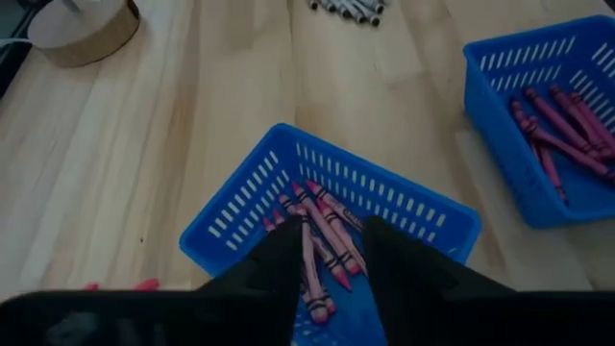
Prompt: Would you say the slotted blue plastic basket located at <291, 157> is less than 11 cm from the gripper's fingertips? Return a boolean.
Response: False

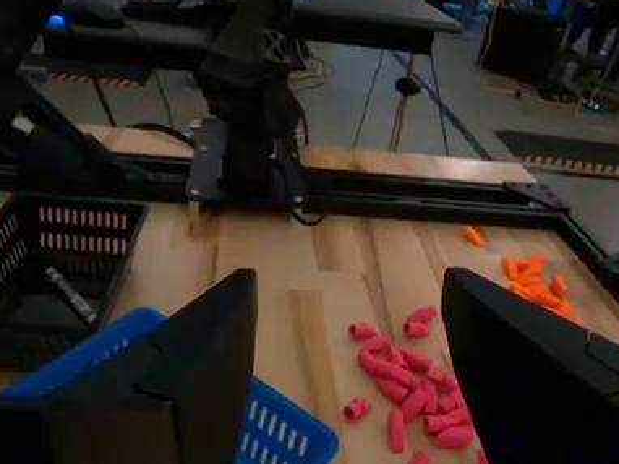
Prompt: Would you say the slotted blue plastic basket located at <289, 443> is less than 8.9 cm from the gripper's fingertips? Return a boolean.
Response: False

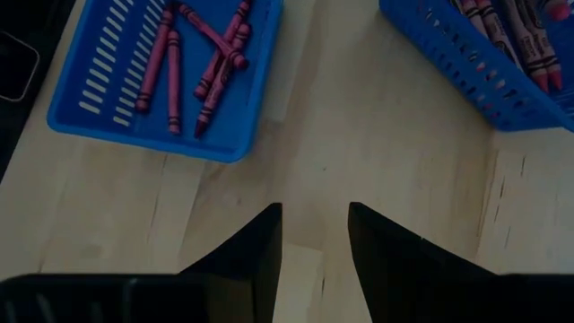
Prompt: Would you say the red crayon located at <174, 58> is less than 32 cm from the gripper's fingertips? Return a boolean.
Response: True

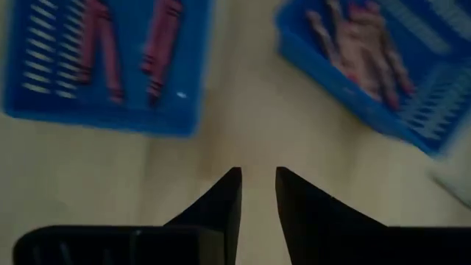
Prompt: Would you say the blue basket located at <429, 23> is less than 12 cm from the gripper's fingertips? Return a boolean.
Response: False

